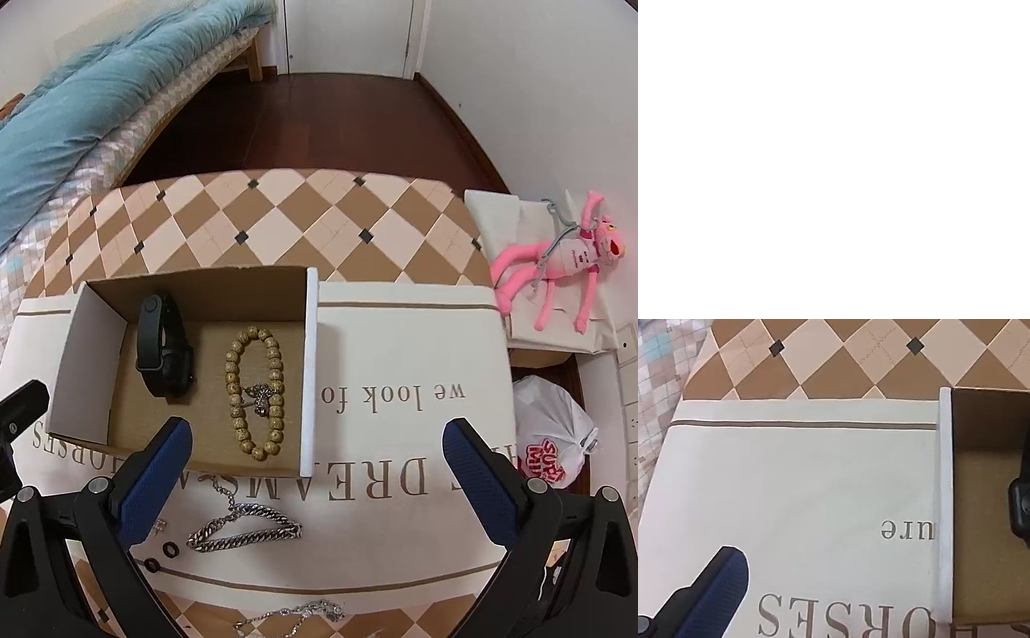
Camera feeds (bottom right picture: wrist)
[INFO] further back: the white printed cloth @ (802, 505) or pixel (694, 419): pixel (694, 419)
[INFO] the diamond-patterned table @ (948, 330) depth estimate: 27 cm
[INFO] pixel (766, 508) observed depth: 25 cm
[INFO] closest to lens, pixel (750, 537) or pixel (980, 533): pixel (980, 533)
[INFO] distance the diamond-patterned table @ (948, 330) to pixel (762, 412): 17 cm
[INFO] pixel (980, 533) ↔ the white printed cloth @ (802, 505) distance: 12 cm
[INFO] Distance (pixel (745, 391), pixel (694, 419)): 5 cm
